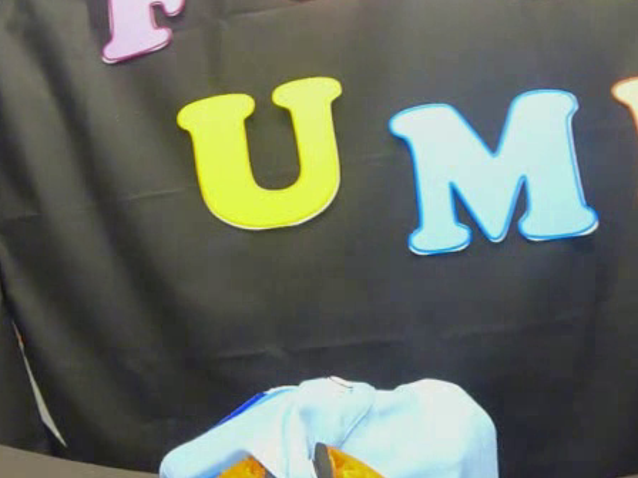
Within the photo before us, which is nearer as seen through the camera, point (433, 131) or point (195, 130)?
point (433, 131)

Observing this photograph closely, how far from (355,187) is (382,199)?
5.8 cm

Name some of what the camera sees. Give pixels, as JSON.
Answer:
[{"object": "light blue garment", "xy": [386, 436]}]

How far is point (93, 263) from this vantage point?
896mm

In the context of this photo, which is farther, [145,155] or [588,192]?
[145,155]

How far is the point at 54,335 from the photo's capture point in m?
0.875

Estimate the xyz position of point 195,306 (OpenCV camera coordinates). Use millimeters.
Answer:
(-252, 157, 919)

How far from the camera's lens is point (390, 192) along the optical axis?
86.0 cm

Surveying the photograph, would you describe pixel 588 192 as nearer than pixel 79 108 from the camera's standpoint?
Yes

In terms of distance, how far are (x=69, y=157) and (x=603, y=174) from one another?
1.074 metres

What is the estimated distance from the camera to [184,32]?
0.888m

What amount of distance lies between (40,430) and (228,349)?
1.674 ft

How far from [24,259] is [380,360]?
2.584 feet

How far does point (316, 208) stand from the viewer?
2.942ft

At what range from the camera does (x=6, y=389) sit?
2.604ft

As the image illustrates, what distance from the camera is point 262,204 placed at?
90.7 cm

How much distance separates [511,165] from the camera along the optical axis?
787 mm

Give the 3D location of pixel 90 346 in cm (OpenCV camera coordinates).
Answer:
(-49.8, 26.3, 90.4)
